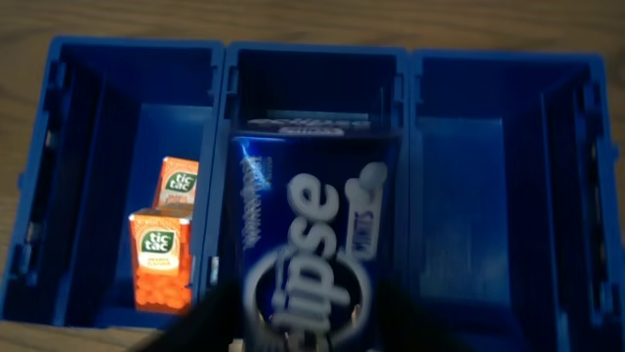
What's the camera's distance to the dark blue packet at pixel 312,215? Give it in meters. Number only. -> 0.068
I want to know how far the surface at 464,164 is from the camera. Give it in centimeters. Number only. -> 24.2
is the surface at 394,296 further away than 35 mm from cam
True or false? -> true
